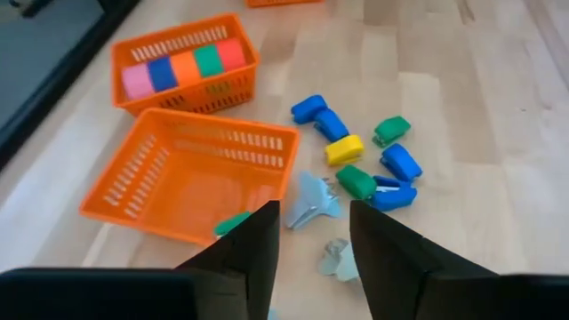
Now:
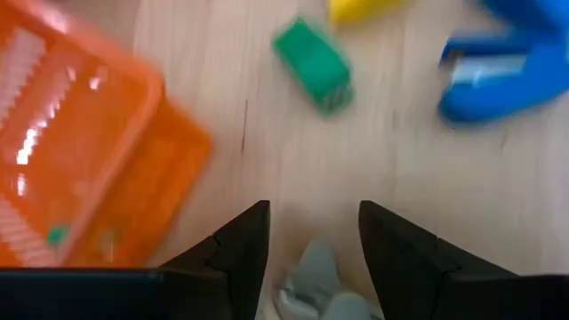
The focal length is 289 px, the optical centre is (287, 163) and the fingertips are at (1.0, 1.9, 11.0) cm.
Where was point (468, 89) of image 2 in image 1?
[380, 193]
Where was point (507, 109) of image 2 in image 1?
[395, 204]
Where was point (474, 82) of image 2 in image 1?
[382, 191]
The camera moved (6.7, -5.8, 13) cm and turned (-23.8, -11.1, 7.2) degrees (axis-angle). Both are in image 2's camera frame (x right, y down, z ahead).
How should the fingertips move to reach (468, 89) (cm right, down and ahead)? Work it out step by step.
Match in image 1: (380, 193)
Lens distortion: too large to triangulate
Depth by eye: about 9.8 cm
Right of the camera = (x - centre x) * depth / focal length = (468 - 287) * 9.8 / 289 = 6.1 cm
Down from the camera = (y - centre y) * depth / focal length = (89 - 163) * 9.8 / 289 = -2.5 cm
Offset = (right, down, depth) - fingertips = (6.1, -2.5, 9.8) - (1.0, 1.9, 11.0) = (5.1, -4.4, -1.2) cm
If I closed now, would that point be between the fingertips? no
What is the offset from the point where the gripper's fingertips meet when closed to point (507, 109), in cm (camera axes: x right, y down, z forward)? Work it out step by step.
Match in image 1: (395, 204)
Lens distortion: too large to triangulate
Depth by eye: about 9.6 cm
Right of the camera = (x - centre x) * depth / focal length = (507 - 287) * 9.6 / 289 = 7.3 cm
Down from the camera = (y - centre y) * depth / focal length = (109 - 163) * 9.6 / 289 = -1.8 cm
Offset = (right, down, depth) - fingertips = (7.3, -1.8, 9.6) - (1.0, 1.9, 11.0) = (6.3, -3.7, -1.4) cm
If I closed now, would that point be between the fingertips? no
